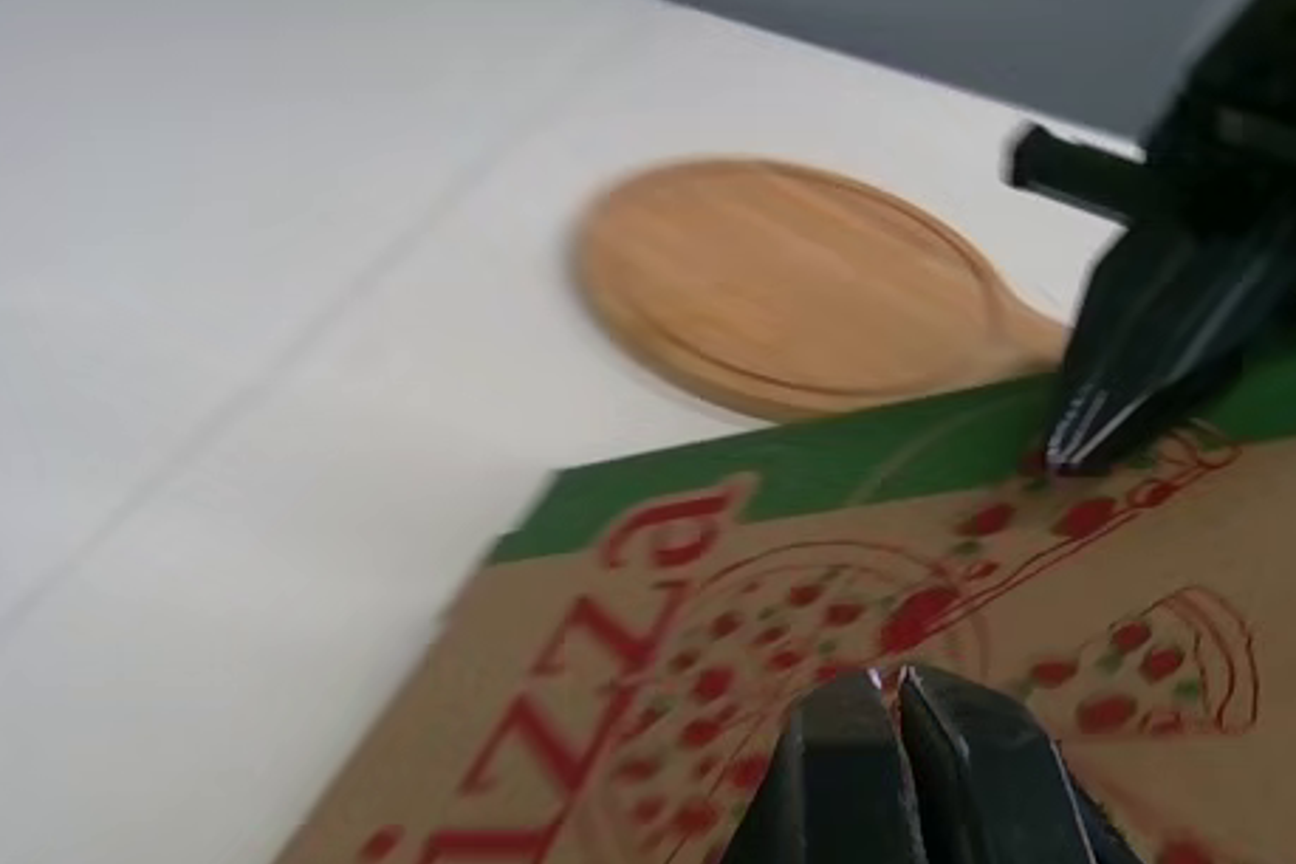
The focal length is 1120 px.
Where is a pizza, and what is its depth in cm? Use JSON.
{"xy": [1170, 670], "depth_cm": 15.9}
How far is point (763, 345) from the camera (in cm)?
45.2
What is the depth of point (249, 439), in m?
0.36
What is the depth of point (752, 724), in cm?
19.5
